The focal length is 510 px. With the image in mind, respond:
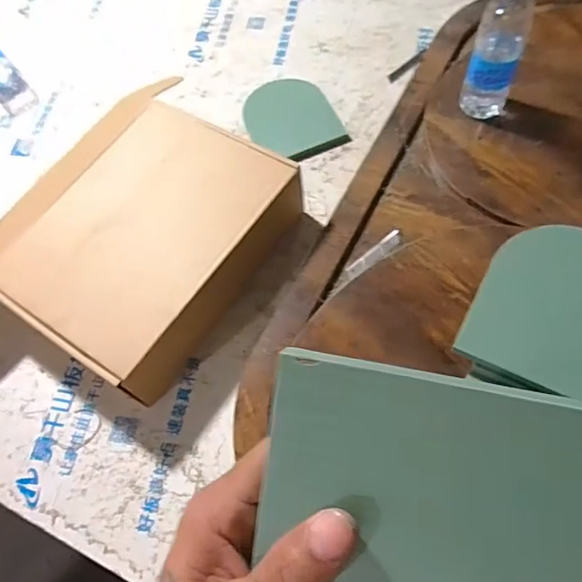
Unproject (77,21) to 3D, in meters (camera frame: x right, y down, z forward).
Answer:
(-0.447, -0.563, 1.088)

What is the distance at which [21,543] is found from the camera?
133.7cm

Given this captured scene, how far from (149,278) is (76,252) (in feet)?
0.373

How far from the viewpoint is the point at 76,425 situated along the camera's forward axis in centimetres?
67.6

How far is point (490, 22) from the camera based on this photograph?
0.705 meters

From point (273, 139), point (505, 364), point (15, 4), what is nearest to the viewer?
point (505, 364)

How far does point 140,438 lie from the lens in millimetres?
658

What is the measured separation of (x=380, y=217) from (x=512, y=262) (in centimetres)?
30.0

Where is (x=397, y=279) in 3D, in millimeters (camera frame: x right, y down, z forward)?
(143, -15, 687)

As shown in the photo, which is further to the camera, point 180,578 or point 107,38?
point 107,38

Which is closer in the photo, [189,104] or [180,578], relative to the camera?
[180,578]

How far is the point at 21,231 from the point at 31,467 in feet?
1.066

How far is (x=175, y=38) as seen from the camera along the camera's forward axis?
3.339 ft

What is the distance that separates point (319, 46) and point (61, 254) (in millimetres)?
622

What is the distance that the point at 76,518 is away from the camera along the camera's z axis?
61.7 centimetres

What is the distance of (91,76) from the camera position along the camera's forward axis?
3.350ft

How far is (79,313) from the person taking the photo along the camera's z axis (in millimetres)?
631

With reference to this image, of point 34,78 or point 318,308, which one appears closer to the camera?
point 318,308

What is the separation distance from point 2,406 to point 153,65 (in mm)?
689

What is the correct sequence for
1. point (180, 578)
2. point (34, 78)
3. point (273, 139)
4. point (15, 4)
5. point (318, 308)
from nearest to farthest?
1. point (180, 578)
2. point (318, 308)
3. point (273, 139)
4. point (34, 78)
5. point (15, 4)

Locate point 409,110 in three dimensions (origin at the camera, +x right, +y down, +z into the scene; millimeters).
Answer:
(192, -291, 838)

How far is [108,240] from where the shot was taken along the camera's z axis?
0.684 metres

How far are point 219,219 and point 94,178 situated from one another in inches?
8.05
